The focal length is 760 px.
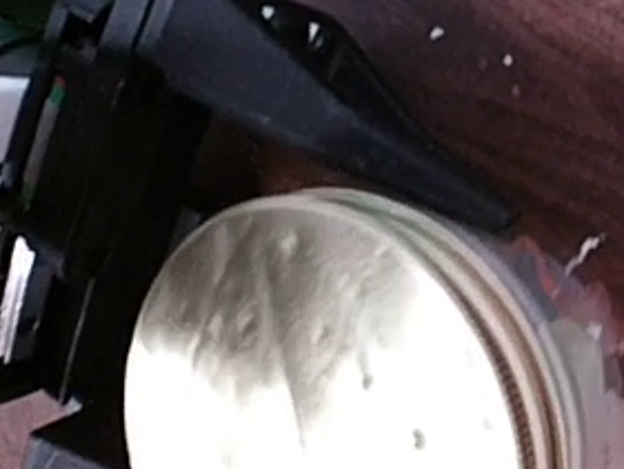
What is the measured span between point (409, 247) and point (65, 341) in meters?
0.107

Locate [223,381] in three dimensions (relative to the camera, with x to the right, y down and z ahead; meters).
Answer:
(-0.015, 0.024, 0.121)

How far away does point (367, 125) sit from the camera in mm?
136

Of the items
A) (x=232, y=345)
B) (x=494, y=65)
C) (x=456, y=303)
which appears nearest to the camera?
(x=456, y=303)

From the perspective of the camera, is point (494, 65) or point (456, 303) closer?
point (456, 303)

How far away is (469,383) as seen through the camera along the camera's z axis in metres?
0.097

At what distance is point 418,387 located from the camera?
10.1cm

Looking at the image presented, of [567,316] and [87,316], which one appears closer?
[567,316]

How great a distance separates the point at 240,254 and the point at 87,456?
73 mm

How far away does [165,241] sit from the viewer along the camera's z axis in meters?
0.186

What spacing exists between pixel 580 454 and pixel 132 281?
0.376 feet

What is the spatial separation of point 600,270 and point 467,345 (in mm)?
71

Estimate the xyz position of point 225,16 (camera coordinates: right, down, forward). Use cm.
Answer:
(-1.7, -4.0, 13.5)

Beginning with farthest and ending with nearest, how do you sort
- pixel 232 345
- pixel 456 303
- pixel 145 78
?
pixel 145 78 > pixel 232 345 > pixel 456 303

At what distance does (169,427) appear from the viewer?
128 mm

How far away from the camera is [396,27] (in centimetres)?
19.0

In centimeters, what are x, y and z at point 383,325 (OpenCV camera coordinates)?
(1.0, 1.3, 10.5)

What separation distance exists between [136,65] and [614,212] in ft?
0.344

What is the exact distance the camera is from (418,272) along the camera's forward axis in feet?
0.338

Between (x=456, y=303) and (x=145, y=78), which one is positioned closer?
(x=456, y=303)

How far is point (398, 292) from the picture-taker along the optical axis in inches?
4.10

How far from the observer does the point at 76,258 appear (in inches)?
6.26

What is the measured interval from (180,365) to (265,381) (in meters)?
0.019
